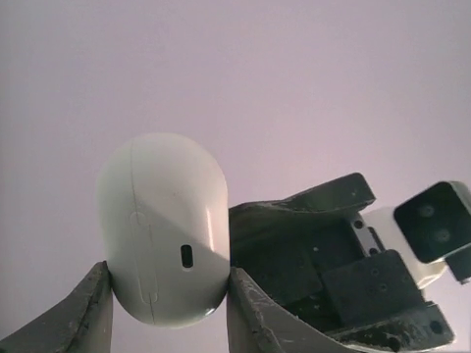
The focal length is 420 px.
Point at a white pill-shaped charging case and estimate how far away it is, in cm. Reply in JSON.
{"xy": [161, 183], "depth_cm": 11.5}
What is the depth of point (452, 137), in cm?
80.0
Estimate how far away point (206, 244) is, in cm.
12.4
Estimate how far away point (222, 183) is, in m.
0.126
